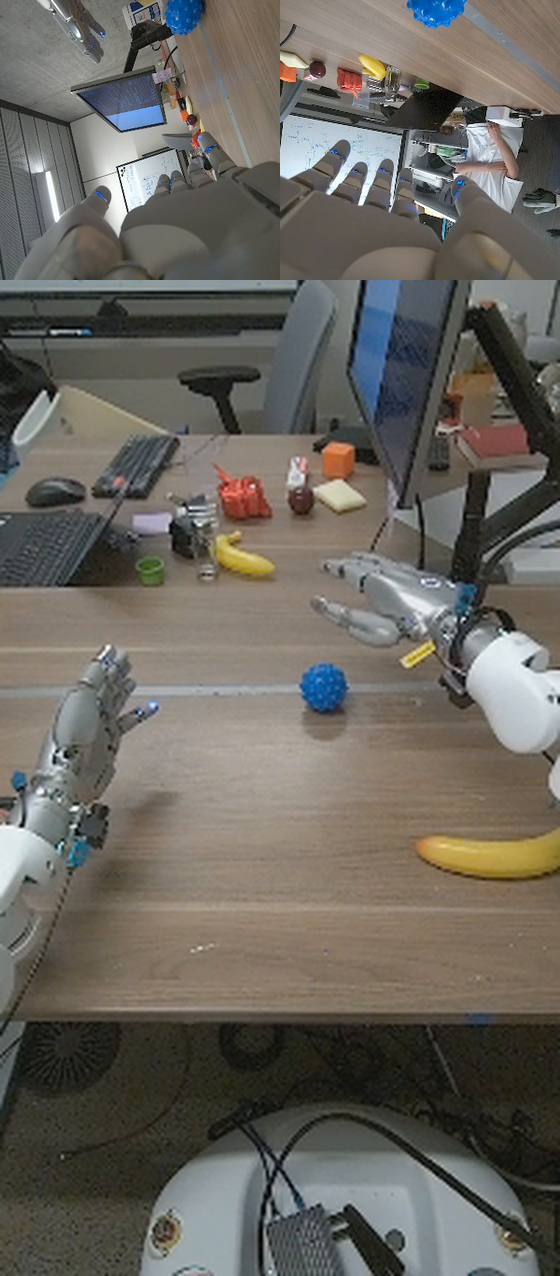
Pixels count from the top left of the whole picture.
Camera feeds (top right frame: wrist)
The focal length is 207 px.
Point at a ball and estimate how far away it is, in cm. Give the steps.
Location: (439, 2)
Opposite edges: (407, 5), (464, 5)
Apparent size = 464 - 407 = 57 px
Actual size ≈ 5.1 cm
Depth = focal length · actual size / apparent size = 207 · 5.1 / 57 = 18.5 cm
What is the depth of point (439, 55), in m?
0.409
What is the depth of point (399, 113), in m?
0.854
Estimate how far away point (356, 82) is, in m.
0.764
